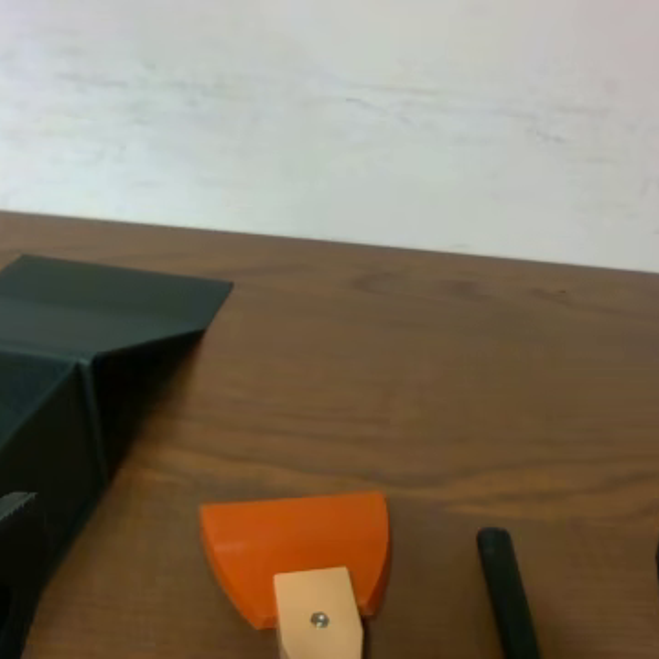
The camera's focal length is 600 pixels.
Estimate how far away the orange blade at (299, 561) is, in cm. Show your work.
Actual span ≈ 8.1 cm
Edge pixels: (214, 568), (387, 555)
Span in pixels = √((387 − 214)² + (568 − 555)²) = 173 px
Distance from the camera = focal length × actual span / span in pixels = 600 × 8.1 / 173 = 28.1 cm
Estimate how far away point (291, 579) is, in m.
0.260
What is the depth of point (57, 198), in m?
0.605
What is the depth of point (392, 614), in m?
0.267
